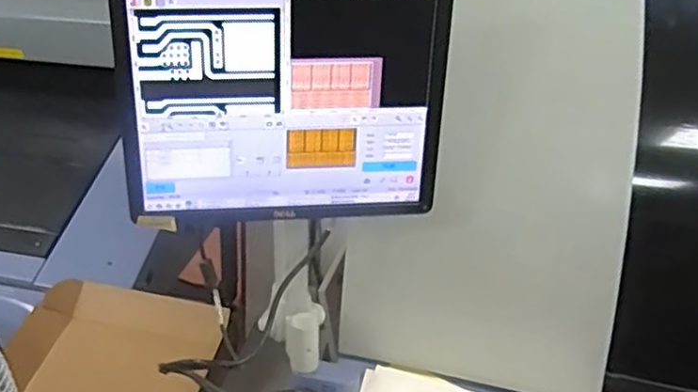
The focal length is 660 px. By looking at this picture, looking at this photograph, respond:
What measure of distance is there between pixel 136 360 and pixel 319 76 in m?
0.808

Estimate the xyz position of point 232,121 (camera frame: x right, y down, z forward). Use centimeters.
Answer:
(-13.5, -8.6, 74.5)

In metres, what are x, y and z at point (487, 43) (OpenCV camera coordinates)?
(0.185, -0.208, 0.908)

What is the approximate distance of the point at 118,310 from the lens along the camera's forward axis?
1303mm

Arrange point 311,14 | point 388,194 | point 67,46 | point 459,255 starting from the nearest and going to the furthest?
1. point 311,14
2. point 388,194
3. point 459,255
4. point 67,46

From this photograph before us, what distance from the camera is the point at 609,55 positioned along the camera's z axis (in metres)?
0.870

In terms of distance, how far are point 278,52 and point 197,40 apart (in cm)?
9.1

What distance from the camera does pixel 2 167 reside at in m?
1.815

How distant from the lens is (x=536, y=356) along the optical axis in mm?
947

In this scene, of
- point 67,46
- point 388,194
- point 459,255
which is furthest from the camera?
point 67,46

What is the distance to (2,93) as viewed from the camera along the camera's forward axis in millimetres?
1825

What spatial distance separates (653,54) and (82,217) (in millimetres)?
1178

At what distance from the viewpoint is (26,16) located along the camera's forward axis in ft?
6.488

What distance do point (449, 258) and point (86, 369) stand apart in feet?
2.458

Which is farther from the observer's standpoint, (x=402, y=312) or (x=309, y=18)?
(x=402, y=312)

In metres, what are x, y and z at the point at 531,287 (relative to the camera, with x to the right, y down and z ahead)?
(0.247, 0.125, 0.936)

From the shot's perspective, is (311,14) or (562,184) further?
(562,184)

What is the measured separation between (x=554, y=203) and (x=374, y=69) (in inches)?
12.86

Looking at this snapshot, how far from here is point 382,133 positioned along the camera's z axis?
78.3 centimetres

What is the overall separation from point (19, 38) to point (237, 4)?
5.323ft

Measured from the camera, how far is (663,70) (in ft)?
2.827

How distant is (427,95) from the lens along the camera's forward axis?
2.526 feet

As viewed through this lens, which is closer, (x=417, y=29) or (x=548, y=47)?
(x=417, y=29)
